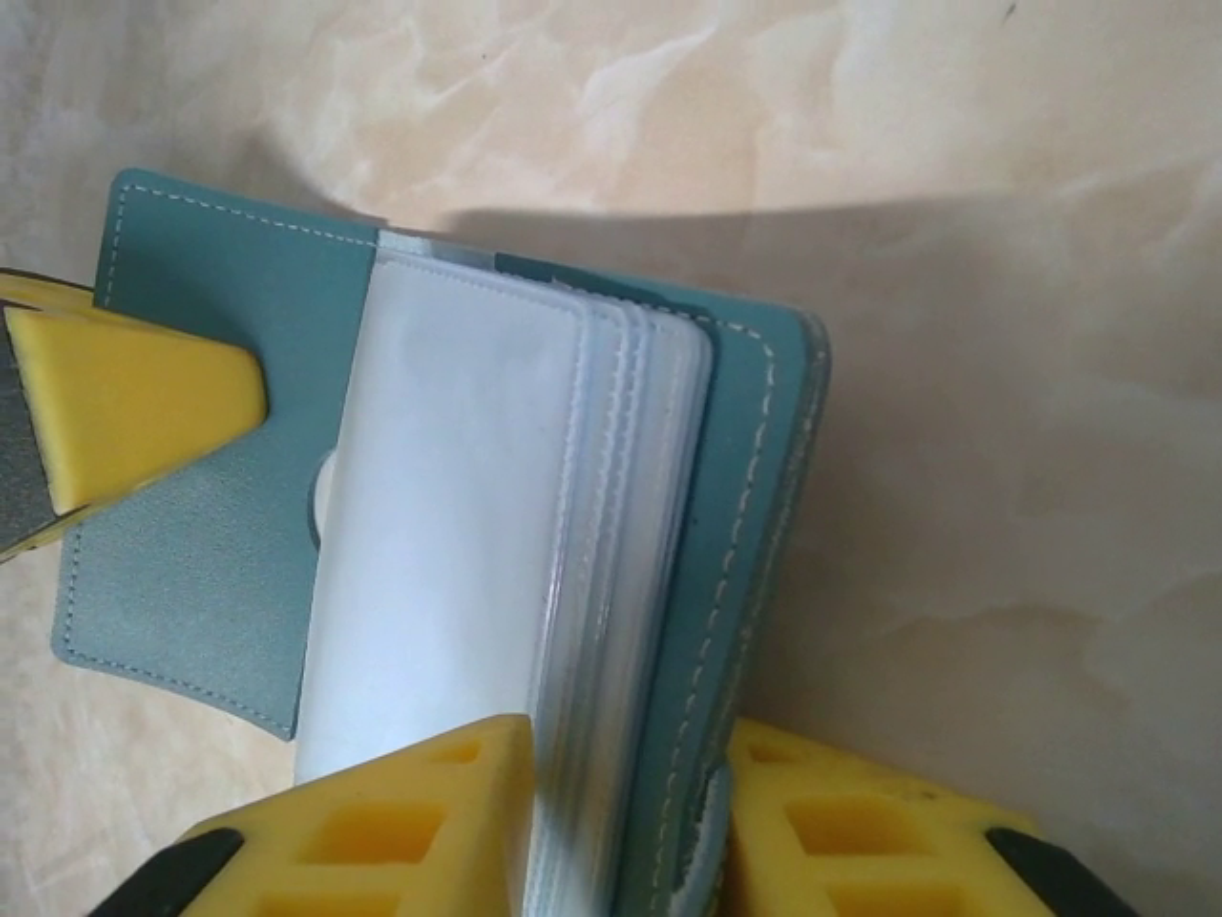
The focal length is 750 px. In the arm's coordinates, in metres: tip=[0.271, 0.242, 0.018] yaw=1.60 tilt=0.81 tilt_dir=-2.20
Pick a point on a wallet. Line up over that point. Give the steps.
Wallet: at (188, 591)
Where the gripper would land: (616, 750)
Offset right in the image ~ -0.105 m
Offset up in the image ~ 0.011 m
Image right, in the arm's axes = (cos(yaw), sin(yaw)) = (cos(1.60), sin(1.60)) = (-0.029, 1.000)
Image up, in the arm's axes = (-sin(yaw), cos(yaw)) = (-1.000, -0.029)
Move = offset right * image right + offset up * image up = -0.105 * (-0.029, 1.000) + 0.011 * (-1.000, -0.029) = (-0.008, -0.105) m
Goal = tip + move = (0.271, 0.242) + (-0.008, -0.105) = (0.263, 0.137) m
Distance to move = sqrt((-0.008)**2 + (-0.105)**2) = 0.105 m
Already lined up (within 0.02 m)? 0.105 >= 0.02, so no
